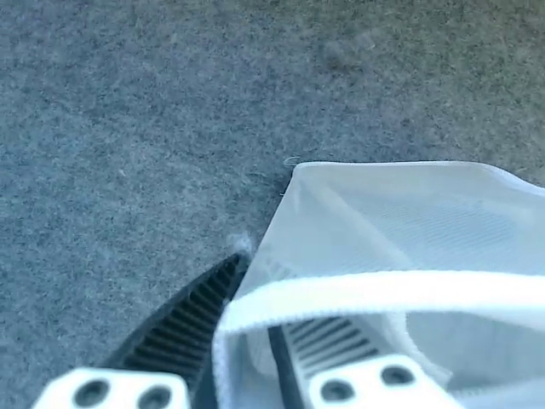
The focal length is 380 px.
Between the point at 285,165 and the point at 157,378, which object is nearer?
the point at 157,378

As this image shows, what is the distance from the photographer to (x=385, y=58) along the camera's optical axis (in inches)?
11.67

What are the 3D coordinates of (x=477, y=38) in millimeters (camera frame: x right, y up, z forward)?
(161, 130, 302)

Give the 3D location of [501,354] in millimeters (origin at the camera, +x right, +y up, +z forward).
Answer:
(154, -100, 257)

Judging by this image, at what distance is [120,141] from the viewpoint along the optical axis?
0.278 meters

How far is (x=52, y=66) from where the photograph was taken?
28.4 cm

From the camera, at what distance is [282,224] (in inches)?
10.65

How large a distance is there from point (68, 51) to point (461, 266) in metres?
0.322

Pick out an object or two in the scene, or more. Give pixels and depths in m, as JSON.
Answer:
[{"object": "pouch", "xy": [409, 221], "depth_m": 0.268}]

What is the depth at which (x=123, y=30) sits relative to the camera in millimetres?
290

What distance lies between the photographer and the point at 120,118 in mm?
280

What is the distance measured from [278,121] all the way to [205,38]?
0.277 feet

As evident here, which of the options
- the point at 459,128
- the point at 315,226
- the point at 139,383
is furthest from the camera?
the point at 459,128

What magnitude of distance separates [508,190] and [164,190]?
0.247 meters

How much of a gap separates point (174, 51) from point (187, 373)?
0.263 meters

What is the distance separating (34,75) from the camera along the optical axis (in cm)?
28.2

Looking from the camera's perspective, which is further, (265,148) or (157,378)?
(265,148)

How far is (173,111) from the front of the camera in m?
0.283
